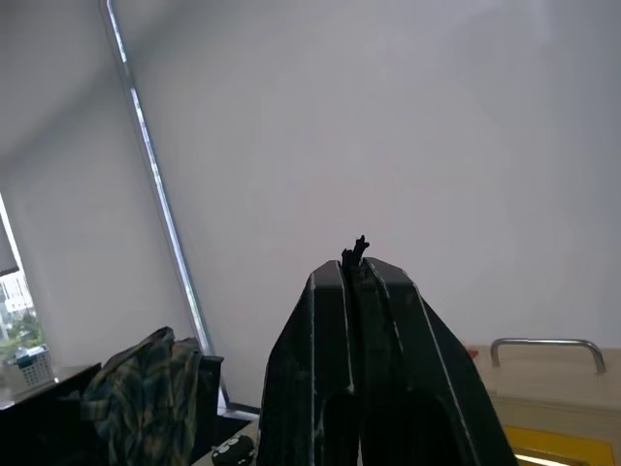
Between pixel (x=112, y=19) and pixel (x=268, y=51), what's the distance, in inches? approx. 20.6 inches
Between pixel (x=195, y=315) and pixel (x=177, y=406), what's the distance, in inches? approx. 9.6 inches
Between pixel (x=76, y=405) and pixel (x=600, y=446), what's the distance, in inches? approx. 39.6 inches
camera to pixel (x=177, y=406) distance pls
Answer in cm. approx. 90.6 centimetres
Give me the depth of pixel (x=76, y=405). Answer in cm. approx. 89.7 centimetres
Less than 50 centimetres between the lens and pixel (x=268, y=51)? no
